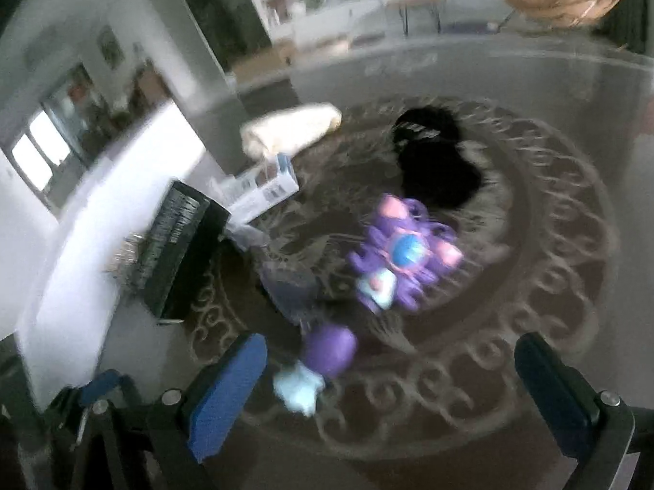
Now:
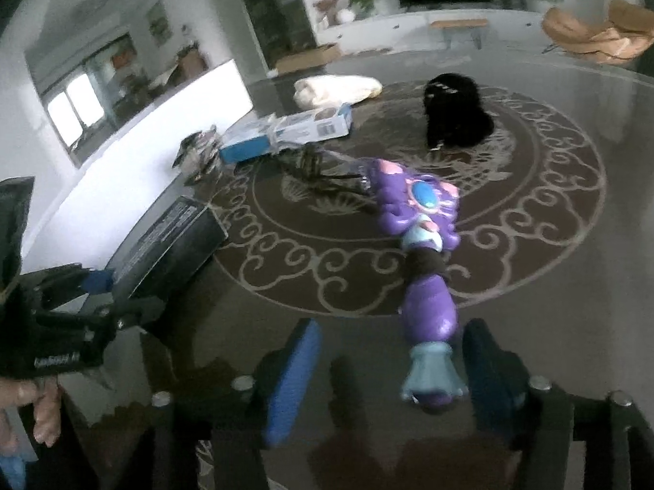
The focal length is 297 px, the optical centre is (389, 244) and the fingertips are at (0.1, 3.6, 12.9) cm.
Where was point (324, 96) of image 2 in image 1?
[276, 144]
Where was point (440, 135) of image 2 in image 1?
[420, 197]
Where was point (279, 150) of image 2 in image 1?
[232, 235]
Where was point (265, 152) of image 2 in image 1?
[220, 238]
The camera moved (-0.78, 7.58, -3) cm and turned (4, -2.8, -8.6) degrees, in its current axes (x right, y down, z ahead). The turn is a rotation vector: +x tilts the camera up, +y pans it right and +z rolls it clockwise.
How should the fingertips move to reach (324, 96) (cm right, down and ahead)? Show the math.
In image 1: (276, 144)
Lens distortion: too large to triangulate
Depth by eye ≈ 29.2 cm
Right of the camera ≈ -7.1 cm
Down from the camera ≈ -16.4 cm
Offset = (right, down, depth) - fingertips = (-7.1, -16.4, 29.2) - (0.1, 3.6, 12.9) = (-7.2, -20.0, 16.3) cm
Between the fingers? no
